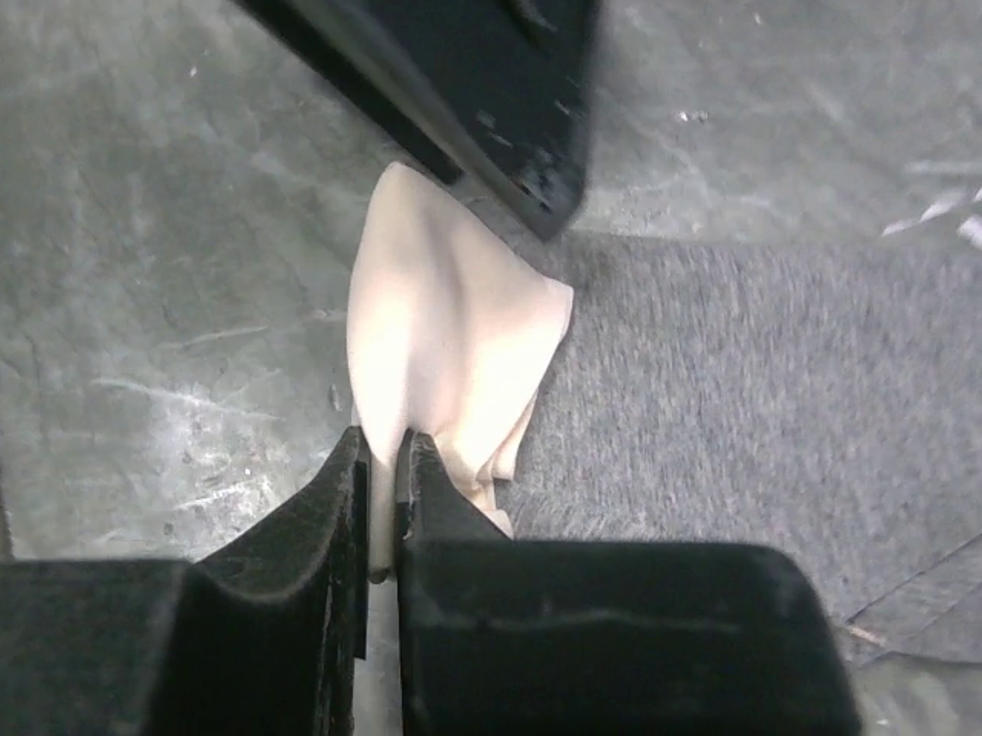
**Question:** Suppose the white fleck at (976, 229) and a cup placed at the exact middle of the image trade positions. Which way does the cup travel, right or left?
**Answer:** right

**Question:** If the gripper moved sideways into the white fleck at (976, 229), which side of the gripper, left or right, would trail behind the contact, as the camera sees it?
**Answer:** left

